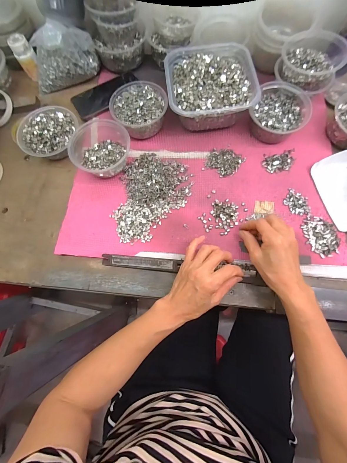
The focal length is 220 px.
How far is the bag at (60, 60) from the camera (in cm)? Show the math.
Endpoints: (48, 18), (48, 93)
True span ≈ 17.0 cm
Span in pixels = 93 - 18 = 75 px
Depth = focal length · true span / span in pixels = 220 · 17.0 / 75 = 49.9 cm
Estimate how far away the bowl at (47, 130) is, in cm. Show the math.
Endpoints: (17, 127), (78, 127)
True span ≈ 12.8 cm
Span in pixels = 78 - 17 = 61 px
Depth = focal length · true span / span in pixels = 220 · 12.8 / 61 = 46.2 cm
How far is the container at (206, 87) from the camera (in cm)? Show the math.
Endpoints: (166, 87), (260, 87)
True span ≈ 20.0 cm
Span in pixels = 260 - 166 = 94 px
Depth = focal length · true span / span in pixels = 220 · 20.0 / 94 = 46.8 cm
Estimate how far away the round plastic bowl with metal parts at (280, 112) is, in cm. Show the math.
Endpoints: (249, 112), (312, 112)
True span ≈ 12.8 cm
Span in pixels = 312 - 249 = 63 px
Depth = focal length · true span / span in pixels = 220 · 12.8 / 63 = 44.7 cm
